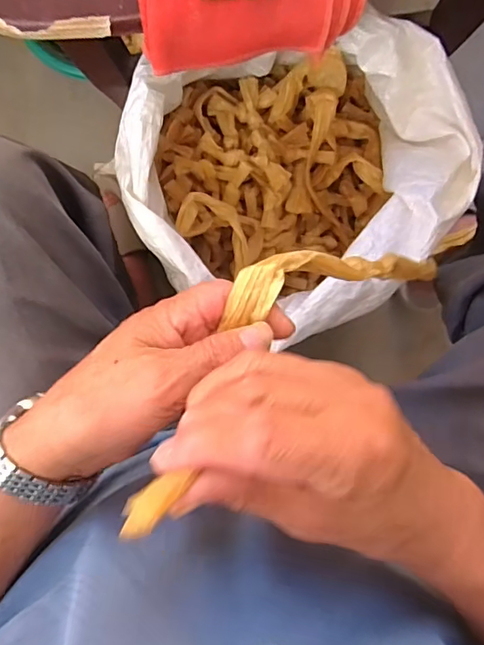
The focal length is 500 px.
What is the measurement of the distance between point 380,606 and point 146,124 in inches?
15.38

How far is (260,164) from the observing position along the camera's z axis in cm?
53.9

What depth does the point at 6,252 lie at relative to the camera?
0.369m

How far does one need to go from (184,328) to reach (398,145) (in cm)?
35.6

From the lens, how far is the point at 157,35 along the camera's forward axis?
1.205 ft

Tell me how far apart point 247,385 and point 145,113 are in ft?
1.036

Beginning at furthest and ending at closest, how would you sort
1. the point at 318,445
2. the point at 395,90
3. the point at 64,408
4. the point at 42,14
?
the point at 395,90
the point at 42,14
the point at 64,408
the point at 318,445

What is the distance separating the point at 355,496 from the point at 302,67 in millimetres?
474

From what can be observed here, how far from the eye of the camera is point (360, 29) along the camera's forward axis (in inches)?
17.49

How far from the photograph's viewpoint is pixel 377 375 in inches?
33.92

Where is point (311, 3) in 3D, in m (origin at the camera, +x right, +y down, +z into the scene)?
(0.050, -0.234, 0.372)

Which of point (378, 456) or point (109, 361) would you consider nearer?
point (378, 456)

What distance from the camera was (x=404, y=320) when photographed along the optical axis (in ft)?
2.701

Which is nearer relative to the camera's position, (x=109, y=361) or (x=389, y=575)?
(x=109, y=361)

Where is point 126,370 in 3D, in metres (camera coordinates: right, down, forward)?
(-0.057, 0.023, 0.241)

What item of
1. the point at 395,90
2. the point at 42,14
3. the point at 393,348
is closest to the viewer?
the point at 42,14

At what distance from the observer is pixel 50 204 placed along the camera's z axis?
397mm

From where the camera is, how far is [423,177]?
1.525 ft

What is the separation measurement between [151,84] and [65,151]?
513 millimetres

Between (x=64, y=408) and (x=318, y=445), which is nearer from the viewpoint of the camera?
(x=318, y=445)

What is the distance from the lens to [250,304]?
0.890 feet

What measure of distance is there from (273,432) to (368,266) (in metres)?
0.201

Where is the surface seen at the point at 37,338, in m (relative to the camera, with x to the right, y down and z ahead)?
(-0.164, 0.013, 0.386)
